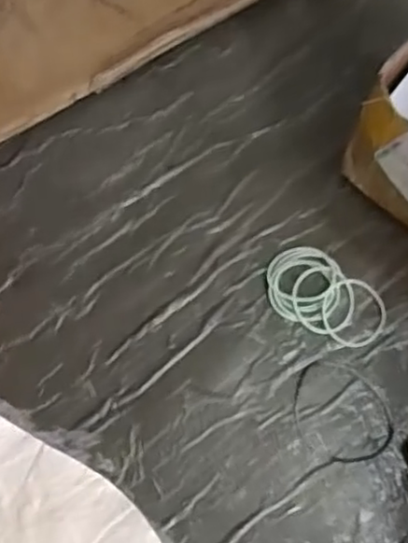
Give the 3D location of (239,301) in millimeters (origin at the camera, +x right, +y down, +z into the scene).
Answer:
(22, 20, 432)

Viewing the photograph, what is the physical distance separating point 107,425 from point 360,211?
0.707ft

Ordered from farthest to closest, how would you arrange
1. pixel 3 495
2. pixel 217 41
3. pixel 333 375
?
pixel 217 41 > pixel 333 375 > pixel 3 495

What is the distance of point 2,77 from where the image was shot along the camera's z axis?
18.63 inches

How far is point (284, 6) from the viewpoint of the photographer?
0.528 m

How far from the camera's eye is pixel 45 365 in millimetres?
408

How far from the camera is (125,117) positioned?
1.582ft

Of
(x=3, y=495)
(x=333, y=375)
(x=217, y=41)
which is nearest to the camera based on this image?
(x=3, y=495)

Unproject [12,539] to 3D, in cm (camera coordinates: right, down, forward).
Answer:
(-10.2, 14.4, 34.7)

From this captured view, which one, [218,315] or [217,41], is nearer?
[218,315]

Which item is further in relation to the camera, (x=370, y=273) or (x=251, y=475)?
(x=370, y=273)

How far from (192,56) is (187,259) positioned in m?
0.159

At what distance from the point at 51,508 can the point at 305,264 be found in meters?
0.215

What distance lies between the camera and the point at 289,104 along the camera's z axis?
0.496 metres

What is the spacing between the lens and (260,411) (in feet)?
1.330

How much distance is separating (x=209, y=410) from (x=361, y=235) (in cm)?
15.3

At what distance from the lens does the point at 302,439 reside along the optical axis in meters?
0.400

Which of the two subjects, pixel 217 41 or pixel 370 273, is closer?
pixel 370 273

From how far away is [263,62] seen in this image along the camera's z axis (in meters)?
0.507

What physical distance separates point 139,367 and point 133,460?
2.23 inches

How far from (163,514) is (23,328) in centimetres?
14.2

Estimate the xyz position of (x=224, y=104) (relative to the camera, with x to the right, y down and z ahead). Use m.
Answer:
(0.013, -0.115, 0.490)

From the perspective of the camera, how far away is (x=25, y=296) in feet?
1.399
